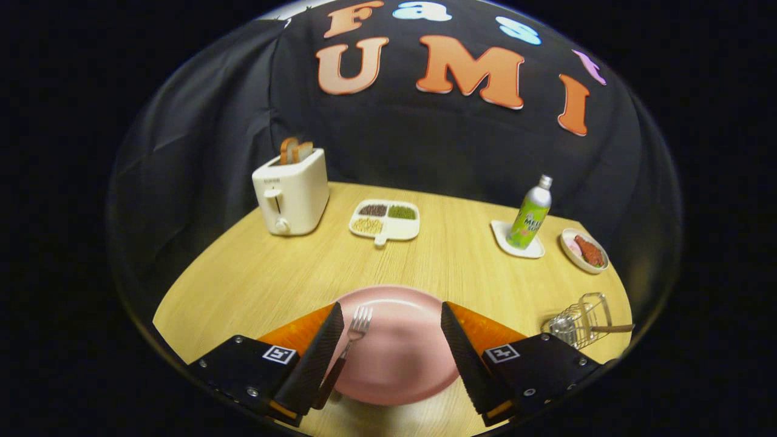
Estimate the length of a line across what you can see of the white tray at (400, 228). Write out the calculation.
Physical size ≈ 16.3 cm
Opposite edges: (350, 220), (419, 227)
Size in pixels = sqrt((419 - 350)^2 + (227 - 220)^2) = 69 px
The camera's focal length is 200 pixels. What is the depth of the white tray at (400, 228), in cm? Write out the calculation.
Depth = focal length * physical size / size in pixels = 200 * 16.3 / 69 = 47.2 cm
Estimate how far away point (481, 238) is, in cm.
44.9
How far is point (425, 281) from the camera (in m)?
0.330
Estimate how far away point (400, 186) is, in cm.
74.1
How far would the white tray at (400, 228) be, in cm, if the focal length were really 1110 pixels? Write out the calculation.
Depth = focal length * physical size / size in pixels = 1110 * 16.3 / 69 = 262.2 cm
